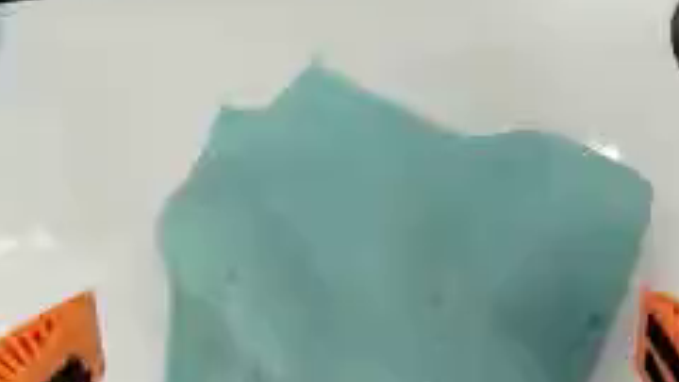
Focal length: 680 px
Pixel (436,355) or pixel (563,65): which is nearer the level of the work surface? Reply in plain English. It's pixel (563,65).
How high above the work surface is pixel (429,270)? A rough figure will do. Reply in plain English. Its height is 37 mm.
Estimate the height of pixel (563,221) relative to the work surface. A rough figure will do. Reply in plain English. It's 31 mm up.
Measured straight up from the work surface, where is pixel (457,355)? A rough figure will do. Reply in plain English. It's 46 mm up.
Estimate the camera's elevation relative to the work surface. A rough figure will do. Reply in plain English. It's 307 mm up.
